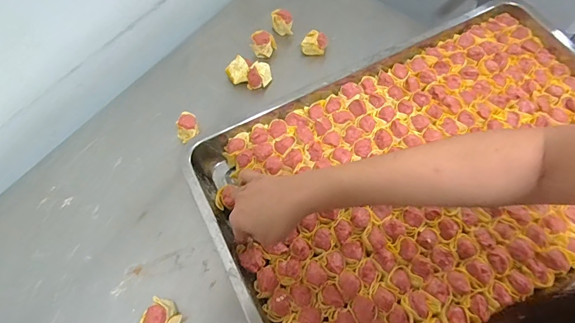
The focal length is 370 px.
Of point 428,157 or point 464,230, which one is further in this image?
point 464,230

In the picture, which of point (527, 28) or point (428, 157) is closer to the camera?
point (428, 157)

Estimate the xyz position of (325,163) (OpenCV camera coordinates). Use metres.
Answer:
(0.052, 0.003, 0.502)

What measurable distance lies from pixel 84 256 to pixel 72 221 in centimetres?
5.5

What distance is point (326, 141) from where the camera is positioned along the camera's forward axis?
0.51 m

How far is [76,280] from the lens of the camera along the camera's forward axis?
1.539 feet

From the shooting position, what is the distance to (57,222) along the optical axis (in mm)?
499

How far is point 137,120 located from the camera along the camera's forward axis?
1.871 ft

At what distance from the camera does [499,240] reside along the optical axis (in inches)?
17.62

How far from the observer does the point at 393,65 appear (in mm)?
565

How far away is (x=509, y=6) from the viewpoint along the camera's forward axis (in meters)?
0.59

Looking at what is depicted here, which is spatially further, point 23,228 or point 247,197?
point 23,228

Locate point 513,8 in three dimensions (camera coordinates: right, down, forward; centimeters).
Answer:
(35.8, -24.2, 58.7)

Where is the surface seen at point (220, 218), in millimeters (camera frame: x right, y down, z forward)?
(-86, 74, 475)

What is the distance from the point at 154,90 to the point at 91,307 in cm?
32.0

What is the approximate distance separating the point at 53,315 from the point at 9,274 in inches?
3.36

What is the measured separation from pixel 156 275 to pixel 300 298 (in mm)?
187

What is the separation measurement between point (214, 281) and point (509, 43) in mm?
561

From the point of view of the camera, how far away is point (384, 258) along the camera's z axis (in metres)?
0.44

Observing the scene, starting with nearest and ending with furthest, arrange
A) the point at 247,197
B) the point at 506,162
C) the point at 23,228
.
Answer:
the point at 506,162, the point at 247,197, the point at 23,228

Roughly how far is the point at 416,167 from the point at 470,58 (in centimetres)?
32.5

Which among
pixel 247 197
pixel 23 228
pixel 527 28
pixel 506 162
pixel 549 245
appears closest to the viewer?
pixel 506 162

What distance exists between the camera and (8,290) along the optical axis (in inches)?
18.50
